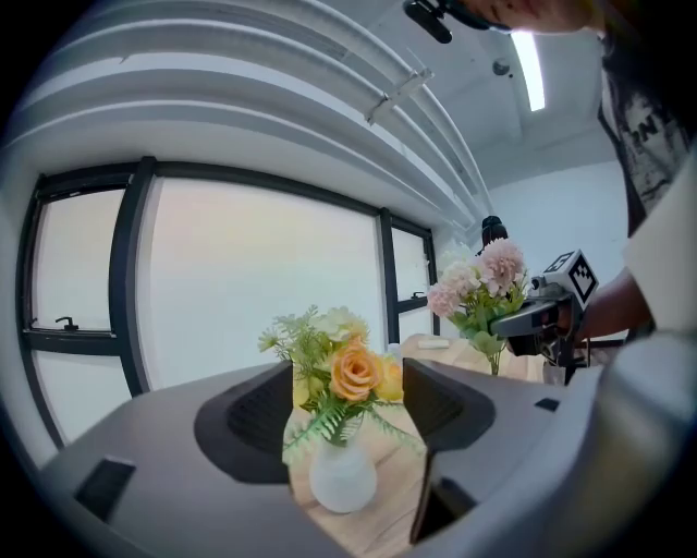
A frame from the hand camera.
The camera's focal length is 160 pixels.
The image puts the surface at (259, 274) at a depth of 81 cm.
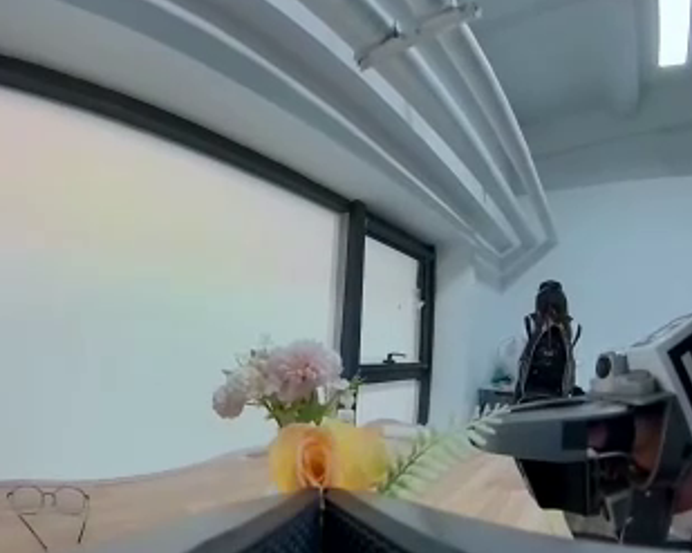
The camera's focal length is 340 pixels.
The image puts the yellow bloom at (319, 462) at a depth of 11 cm.
